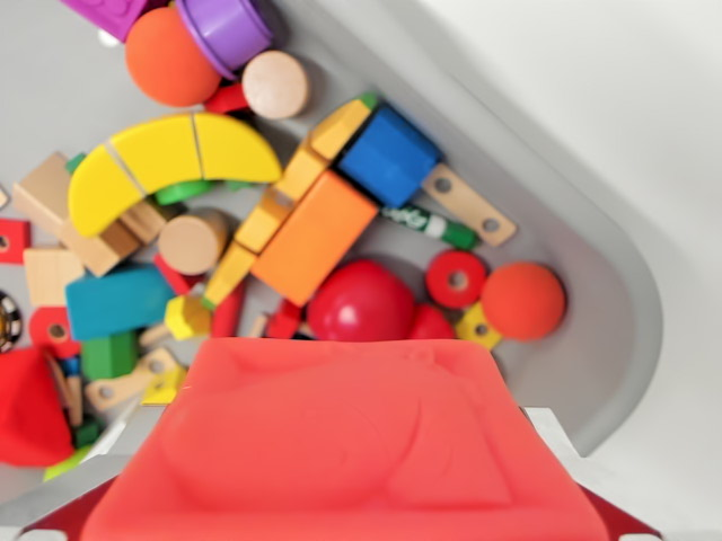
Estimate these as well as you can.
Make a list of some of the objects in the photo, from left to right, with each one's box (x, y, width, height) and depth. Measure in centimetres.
1. blue wooden block: [59, 356, 22, 20], 47.5 cm
2. blue wooden block: [65, 264, 110, 76], 43.6 cm
3. teal wooden block: [81, 330, 58, 51], 44.6 cm
4. orange ball: [125, 8, 96, 99], 35.5 cm
5. wooden cylinder: [158, 210, 71, 65], 41.3 cm
6. purple plastic cup: [176, 0, 97, 80], 35.8 cm
7. orange wooden block: [235, 187, 57, 67], 40.6 cm
8. orange wooden block: [252, 171, 126, 134], 40.2 cm
9. orange wooden block: [274, 139, 55, 64], 39.4 cm
10. red ball: [307, 260, 107, 82], 40.0 cm
11. blue wooden block: [338, 106, 103, 101], 38.7 cm
12. green marker: [380, 204, 99, 46], 43.7 cm
13. red ball: [408, 304, 48, 35], 43.3 cm
14. orange ball: [481, 261, 85, 81], 41.3 cm

